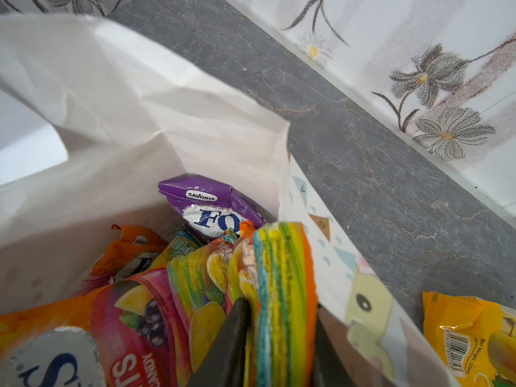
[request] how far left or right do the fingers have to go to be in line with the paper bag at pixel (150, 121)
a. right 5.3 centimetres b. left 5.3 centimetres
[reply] b
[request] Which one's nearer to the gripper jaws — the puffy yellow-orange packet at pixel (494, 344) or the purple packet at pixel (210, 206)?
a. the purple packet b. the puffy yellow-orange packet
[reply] a
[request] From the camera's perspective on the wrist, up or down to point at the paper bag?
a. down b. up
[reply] b
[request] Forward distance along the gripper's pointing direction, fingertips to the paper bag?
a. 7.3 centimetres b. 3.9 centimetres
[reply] b
